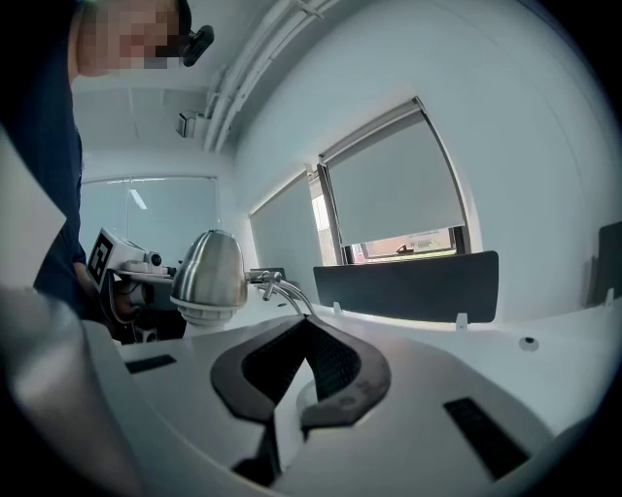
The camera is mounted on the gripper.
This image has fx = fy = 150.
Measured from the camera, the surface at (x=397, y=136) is 63 cm away.
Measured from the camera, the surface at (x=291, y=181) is 128 cm away.
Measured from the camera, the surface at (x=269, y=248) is 170 cm away.
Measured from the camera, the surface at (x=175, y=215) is 146 cm away.
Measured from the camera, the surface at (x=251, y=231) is 212 cm away.
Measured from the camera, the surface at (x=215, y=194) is 183 cm away.
